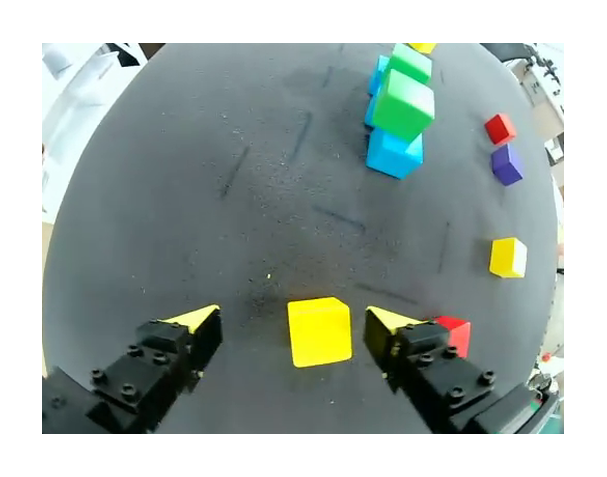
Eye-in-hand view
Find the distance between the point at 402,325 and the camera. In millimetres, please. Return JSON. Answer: {"estimate_mm": 83}
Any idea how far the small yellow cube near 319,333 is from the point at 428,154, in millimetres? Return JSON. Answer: {"estimate_mm": 162}
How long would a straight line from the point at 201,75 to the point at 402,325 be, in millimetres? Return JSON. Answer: {"estimate_mm": 240}
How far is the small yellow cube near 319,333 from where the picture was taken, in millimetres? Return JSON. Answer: {"estimate_mm": 93}
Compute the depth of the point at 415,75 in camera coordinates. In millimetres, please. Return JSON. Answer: {"estimate_mm": 104}
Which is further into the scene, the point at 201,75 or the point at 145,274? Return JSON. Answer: {"estimate": "point at 201,75"}
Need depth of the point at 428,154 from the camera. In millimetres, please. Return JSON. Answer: {"estimate_mm": 154}
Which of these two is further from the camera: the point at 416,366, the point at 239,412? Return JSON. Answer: {"estimate": "point at 239,412"}
